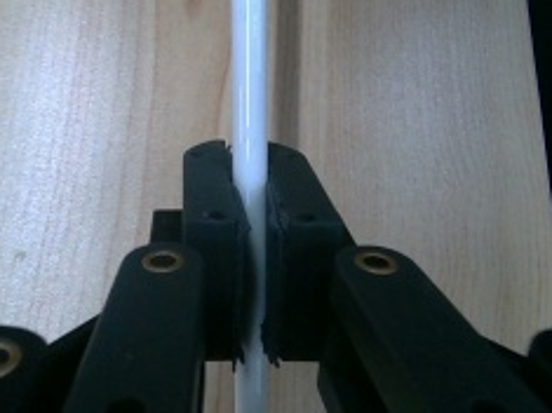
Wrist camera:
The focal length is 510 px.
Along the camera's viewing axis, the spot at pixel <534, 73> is 0.154 meters out.
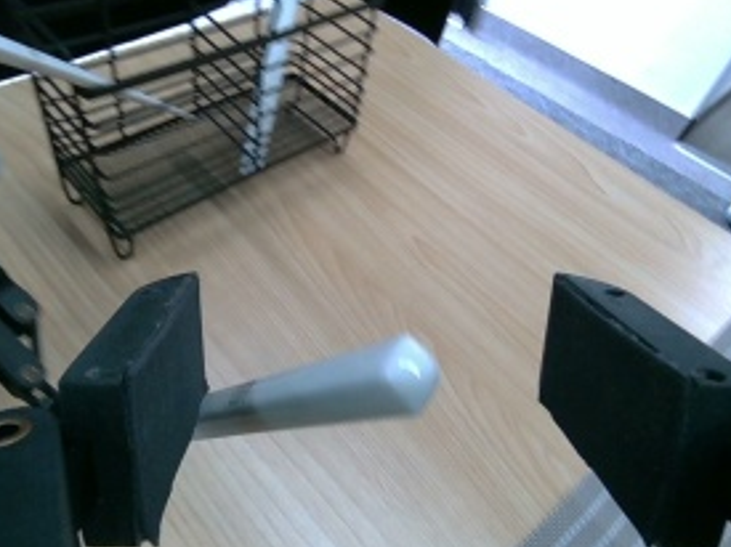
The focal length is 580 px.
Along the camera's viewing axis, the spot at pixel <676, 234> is 0.456 meters out.
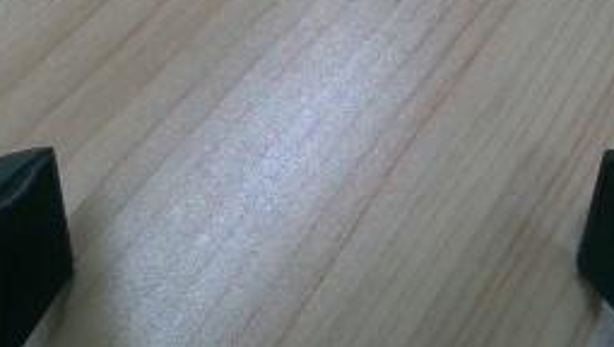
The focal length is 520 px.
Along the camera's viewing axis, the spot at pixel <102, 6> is 0.118 meters out.
